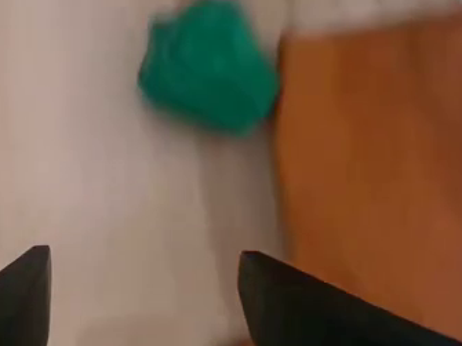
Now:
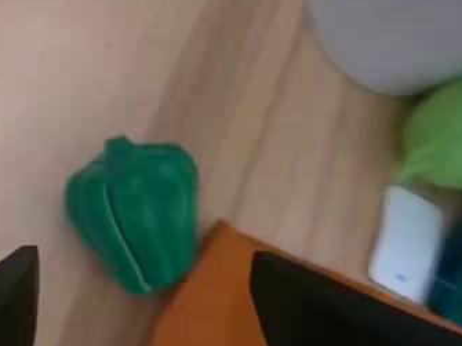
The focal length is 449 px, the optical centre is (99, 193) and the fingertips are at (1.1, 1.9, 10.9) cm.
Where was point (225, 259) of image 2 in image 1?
[307, 61]
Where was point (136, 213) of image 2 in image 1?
[208, 71]
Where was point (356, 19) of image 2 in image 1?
out of view
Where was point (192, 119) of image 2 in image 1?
out of view
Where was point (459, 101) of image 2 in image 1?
out of view
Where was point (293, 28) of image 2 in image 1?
out of view
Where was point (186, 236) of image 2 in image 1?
[260, 65]
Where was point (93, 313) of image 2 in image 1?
[217, 168]
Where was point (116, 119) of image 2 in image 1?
[144, 1]
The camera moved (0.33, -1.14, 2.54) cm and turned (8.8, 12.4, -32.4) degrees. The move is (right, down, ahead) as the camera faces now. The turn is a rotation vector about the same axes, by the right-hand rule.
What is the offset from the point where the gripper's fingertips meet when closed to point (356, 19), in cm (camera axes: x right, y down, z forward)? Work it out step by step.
Same point in image 1: out of view, so can't triangulate
Estimated depth: about 20.4 cm
Right of the camera: about 11.8 cm
Down from the camera: about -8.0 cm
From the fingertips = (right, down, depth) - fingertips = (11.8, -8.0, 20.4) - (1.1, 1.9, 10.9) = (10.7, -9.9, 9.5) cm
Is that point where the fingertips would close? no
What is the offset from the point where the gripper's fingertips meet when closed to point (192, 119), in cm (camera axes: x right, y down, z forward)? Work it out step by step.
Same point in image 1: out of view, so can't triangulate
Estimated depth: about 21.0 cm
Right of the camera = (x - centre x) * depth / focal length = (192 - 99) * 21.0 / 449 = 4.3 cm
Down from the camera = (y - centre y) * depth / focal length = (119 - 193) * 21.0 / 449 = -3.5 cm
From the fingertips = (right, down, depth) - fingertips = (4.3, -3.5, 21.0) - (1.1, 1.9, 10.9) = (3.2, -5.4, 10.1) cm
Is that point where the fingertips would close? no
